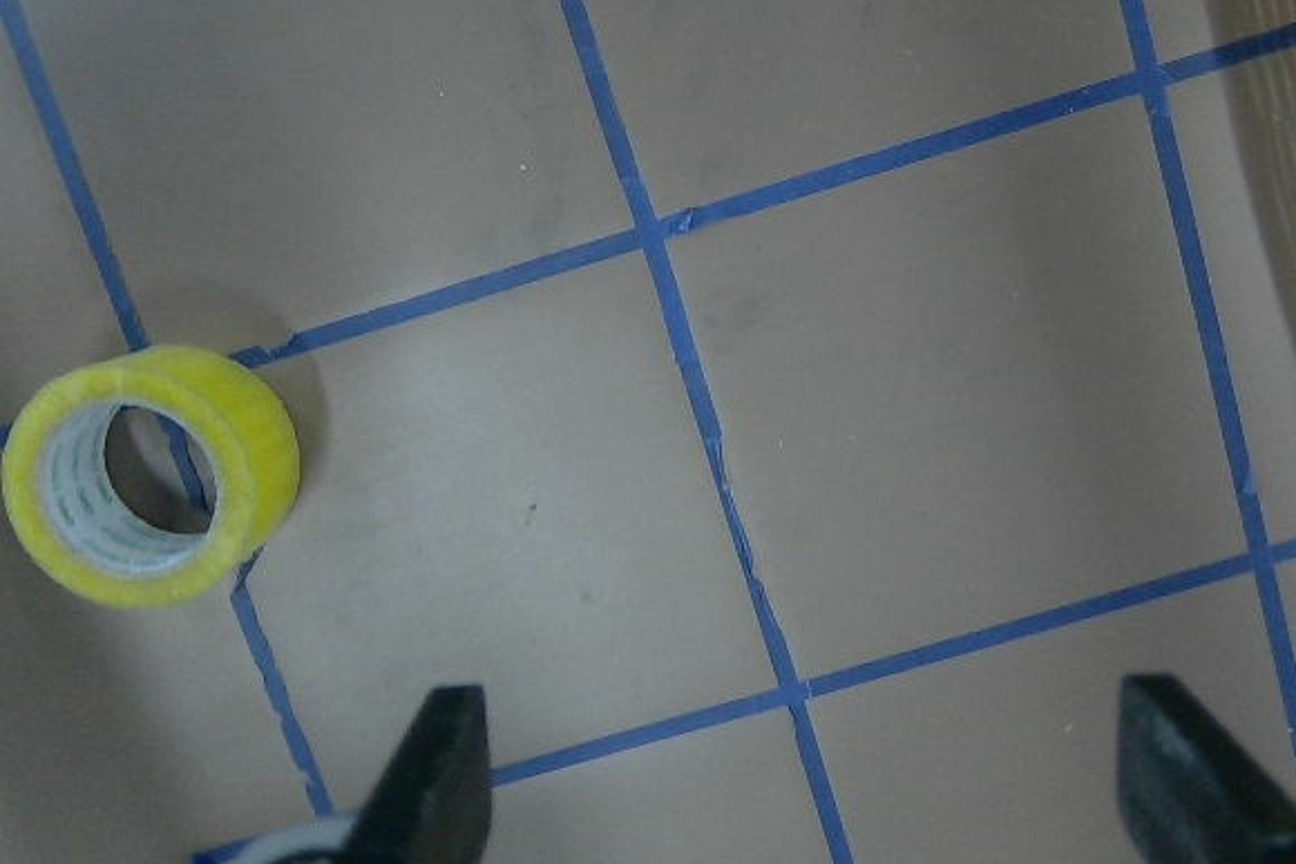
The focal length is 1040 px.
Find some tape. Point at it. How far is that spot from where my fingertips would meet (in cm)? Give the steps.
Where the fingertips would meet: pixel (795, 702), depth: about 16.0 cm
Tape: pixel (72, 519), depth: about 46.7 cm
Forward = object depth - fingertip depth = 46.7 - 16.0 = 30.7 cm
Right of the fingertips: about -30.4 cm
Down from the fingertips: about 2.9 cm
Total distance = sqrt(forward^2 + right^2 + down^2) = sqrt(30.7^2 + (-30.4)^2 + 2.9^2) = 43.3 cm
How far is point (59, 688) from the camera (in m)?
0.52
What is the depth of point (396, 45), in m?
0.47
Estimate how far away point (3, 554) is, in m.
0.51
